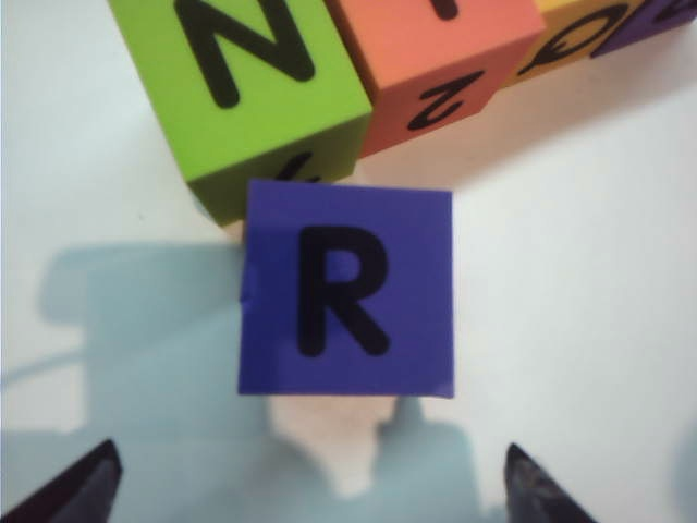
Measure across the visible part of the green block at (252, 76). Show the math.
True size ≈ 4.9 cm
Edges: (158, 117), (340, 40)
Apparent size = √((340 − 158)² + (117 − 40)²) = 198 px
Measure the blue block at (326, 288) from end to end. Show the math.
True size ≈ 5.0 cm
Edges: (243, 287), (451, 290)
Apparent size = √((451 − 243)² + (290 − 287)²) = 208 px
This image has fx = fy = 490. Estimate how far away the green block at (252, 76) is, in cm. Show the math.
Depth = focal length × true size / apparent size = 490 × 4.9 / 198 = 12.1 cm
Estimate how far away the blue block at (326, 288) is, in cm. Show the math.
Depth = focal length × true size / apparent size = 490 × 5.0 / 208 = 11.8 cm
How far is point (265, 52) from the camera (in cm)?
12.4
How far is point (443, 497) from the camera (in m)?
0.162
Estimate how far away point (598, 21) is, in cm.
16.1
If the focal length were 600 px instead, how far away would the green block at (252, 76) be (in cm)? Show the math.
Depth = focal length × true size / apparent size = 600 × 4.9 / 198 = 14.8 cm
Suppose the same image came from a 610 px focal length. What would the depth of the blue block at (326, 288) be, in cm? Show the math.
Depth = focal length × true size / apparent size = 610 × 5.0 / 208 = 14.7 cm
